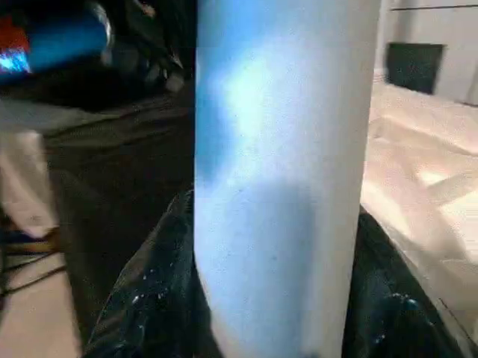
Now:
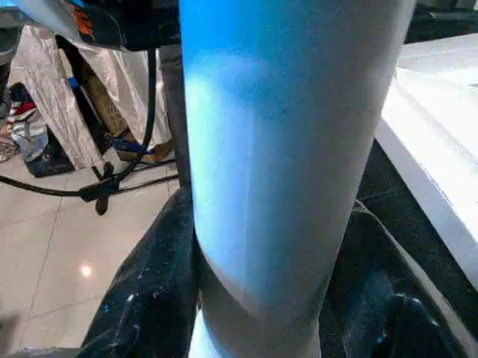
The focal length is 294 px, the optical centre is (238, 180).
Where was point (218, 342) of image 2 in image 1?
out of view
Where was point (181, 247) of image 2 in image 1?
on the gripper
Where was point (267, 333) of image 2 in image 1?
out of view
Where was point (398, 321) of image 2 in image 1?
on the gripper
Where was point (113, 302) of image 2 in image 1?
on the gripper
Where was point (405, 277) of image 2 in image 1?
on the gripper
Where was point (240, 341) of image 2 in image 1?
out of view
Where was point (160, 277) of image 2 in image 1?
on the gripper
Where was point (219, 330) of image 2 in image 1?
out of view
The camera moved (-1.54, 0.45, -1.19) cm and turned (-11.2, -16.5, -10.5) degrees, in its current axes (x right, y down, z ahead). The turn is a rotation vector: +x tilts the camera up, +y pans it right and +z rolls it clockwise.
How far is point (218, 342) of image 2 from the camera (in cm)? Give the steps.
Same point in image 1: out of view, so can't triangulate
Depth ≈ 9.1 cm
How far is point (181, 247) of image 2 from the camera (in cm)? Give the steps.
Same point in image 1: it moves with the camera, so can't triangulate
Depth ≈ 7.2 cm
